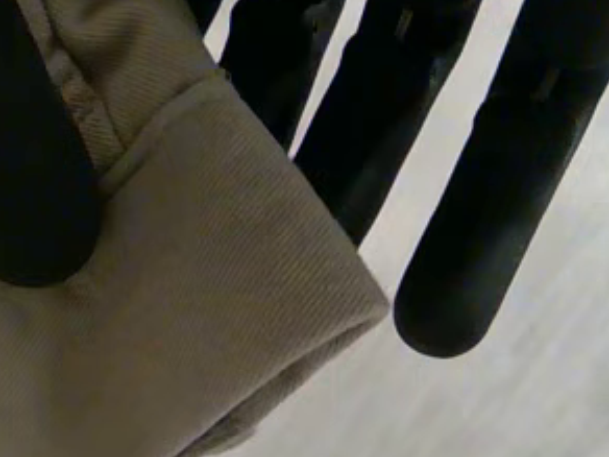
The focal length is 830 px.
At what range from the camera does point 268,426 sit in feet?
1.94

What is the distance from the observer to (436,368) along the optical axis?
0.61m

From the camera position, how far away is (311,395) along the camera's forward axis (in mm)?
599

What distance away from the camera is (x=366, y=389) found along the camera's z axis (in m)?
0.60
